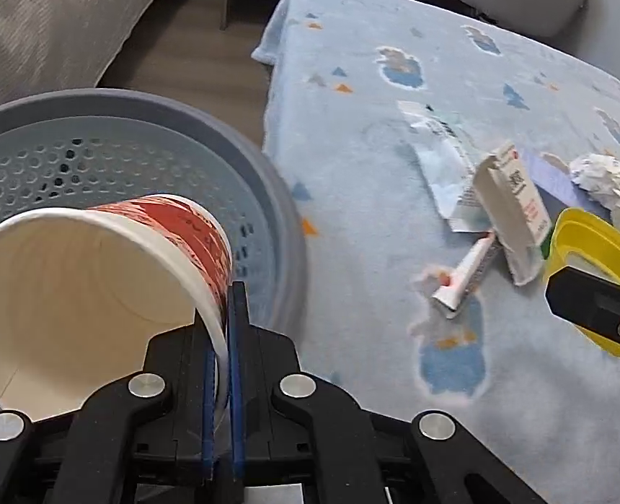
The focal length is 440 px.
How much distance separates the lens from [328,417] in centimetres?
7.6

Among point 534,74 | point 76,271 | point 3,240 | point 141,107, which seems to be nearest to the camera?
point 3,240

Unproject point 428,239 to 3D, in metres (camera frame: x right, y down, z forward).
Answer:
(0.079, -0.007, 0.287)

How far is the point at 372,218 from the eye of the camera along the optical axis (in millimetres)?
287

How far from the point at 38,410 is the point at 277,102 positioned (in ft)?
1.03

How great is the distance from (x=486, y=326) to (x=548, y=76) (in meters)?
0.47

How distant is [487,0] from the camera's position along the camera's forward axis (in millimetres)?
874

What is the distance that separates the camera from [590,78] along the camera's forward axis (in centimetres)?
60.5

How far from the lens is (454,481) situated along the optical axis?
6.3cm

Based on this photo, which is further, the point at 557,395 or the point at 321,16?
the point at 321,16

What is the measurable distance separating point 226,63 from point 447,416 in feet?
4.11

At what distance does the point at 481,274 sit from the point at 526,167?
0.10m

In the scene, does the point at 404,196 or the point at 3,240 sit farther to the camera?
the point at 404,196

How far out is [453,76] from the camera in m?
0.45

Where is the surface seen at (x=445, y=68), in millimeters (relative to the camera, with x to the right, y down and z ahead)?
(161, -198, 457)

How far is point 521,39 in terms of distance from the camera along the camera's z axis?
0.62m

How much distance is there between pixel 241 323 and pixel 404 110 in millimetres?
255

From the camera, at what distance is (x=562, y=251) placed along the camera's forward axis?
0.19 m

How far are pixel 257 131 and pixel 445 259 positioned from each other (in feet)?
2.68

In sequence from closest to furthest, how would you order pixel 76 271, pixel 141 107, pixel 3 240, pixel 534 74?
1. pixel 3 240
2. pixel 76 271
3. pixel 141 107
4. pixel 534 74

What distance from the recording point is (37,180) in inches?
11.27

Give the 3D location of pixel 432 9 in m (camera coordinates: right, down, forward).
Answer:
(0.204, -0.356, 0.590)

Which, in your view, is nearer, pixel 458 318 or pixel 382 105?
pixel 458 318
